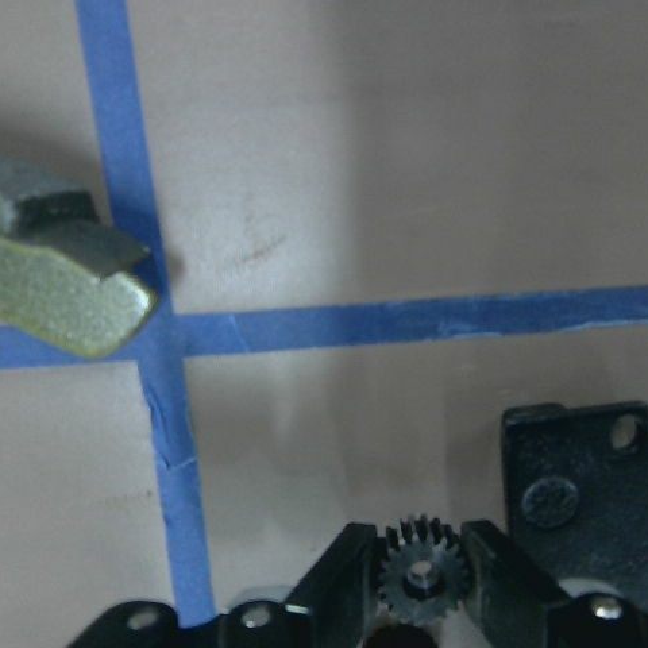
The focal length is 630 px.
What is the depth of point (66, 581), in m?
0.159
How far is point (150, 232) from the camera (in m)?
0.136
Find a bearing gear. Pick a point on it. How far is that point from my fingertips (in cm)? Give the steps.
Where the fingertips would meet: at (416, 551), depth ≈ 16.0 cm
Bearing gear: at (425, 574), depth ≈ 13.2 cm
Ahead = object depth − fingertip depth = 13.2 − 16.0 = -2.8 cm
Right of the fingertips ≈ 0.0 cm
Down from the fingertips ≈ -0.5 cm
Straight-line distance = √(ahead² + right² + down²) = √((-2.8)² + 0.0² + (-0.5)²) = 2.8 cm
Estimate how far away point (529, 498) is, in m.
0.148
